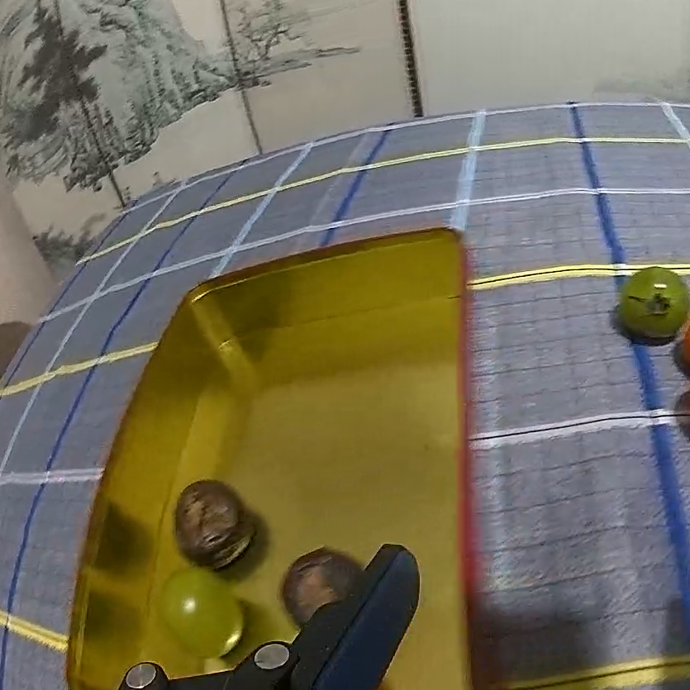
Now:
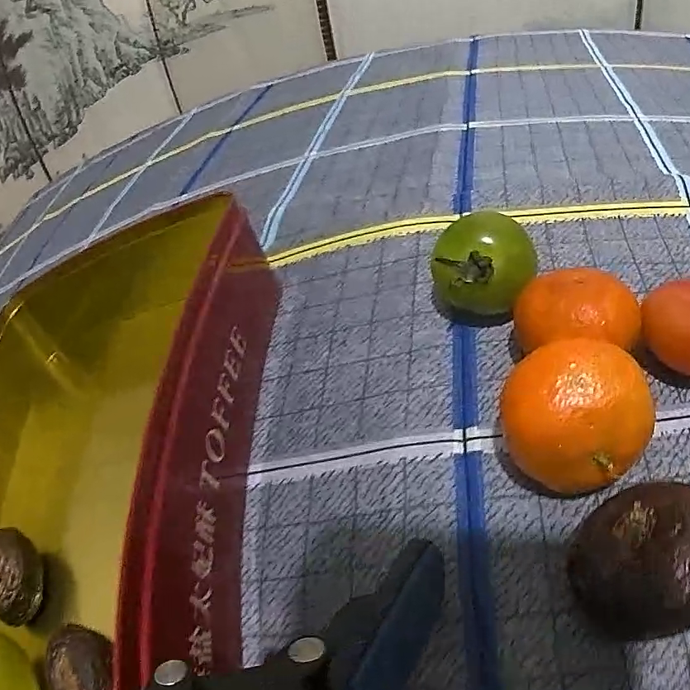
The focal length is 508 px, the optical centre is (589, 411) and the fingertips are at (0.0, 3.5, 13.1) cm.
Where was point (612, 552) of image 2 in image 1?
out of view
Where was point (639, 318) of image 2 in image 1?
out of view
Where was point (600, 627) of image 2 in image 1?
out of view
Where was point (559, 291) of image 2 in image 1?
out of view
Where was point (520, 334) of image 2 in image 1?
[689, 350]
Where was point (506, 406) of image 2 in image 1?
out of view
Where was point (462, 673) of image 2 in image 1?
[669, 560]
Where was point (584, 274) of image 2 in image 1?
out of view
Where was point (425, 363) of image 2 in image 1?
[618, 367]
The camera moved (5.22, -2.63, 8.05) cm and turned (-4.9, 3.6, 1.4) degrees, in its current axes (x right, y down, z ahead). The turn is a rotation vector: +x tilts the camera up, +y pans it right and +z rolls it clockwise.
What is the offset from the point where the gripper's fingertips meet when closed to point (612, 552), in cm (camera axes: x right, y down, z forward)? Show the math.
Same point in image 1: out of view, so can't triangulate
Estimated depth ~ 11.1 cm
Right of the camera = (x - centre x) * depth / focal length = (612 - 589) * 11.1 / 508 = 0.5 cm
Down from the camera = (y - centre y) * depth / focal length = (552 - 411) * 11.1 / 508 = 3.1 cm
Offset = (right, down, depth) - fingertips = (0.5, 3.1, 11.1) - (0.0, 3.5, 13.1) = (0.5, -0.4, -2.0) cm
Is that point where the fingertips would close? yes
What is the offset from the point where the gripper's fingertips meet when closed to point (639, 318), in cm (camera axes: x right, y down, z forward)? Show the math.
Same point in image 1: out of view, so can't triangulate
Estimated depth ~ 15.3 cm
Right of the camera = (x - centre x) * depth / focal length = (639 - 589) * 15.3 / 508 = 1.5 cm
Down from the camera = (y - centre y) * depth / focal length = (318 - 411) * 15.3 / 508 = -2.8 cm
Offset = (right, down, depth) - fingertips = (1.5, -2.8, 15.3) - (0.0, 3.5, 13.1) = (1.5, -6.3, 2.2) cm
Is that point where the fingertips would close? no
